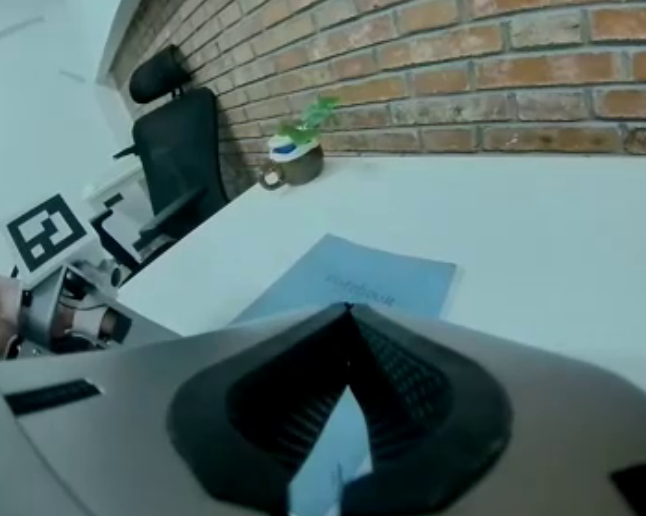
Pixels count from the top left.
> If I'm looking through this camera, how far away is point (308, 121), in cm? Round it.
42
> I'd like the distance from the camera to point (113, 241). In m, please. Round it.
1.06
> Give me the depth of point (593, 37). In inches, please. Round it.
8
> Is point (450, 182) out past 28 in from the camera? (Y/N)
N
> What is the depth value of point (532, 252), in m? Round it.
0.22
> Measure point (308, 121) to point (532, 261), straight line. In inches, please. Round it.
15
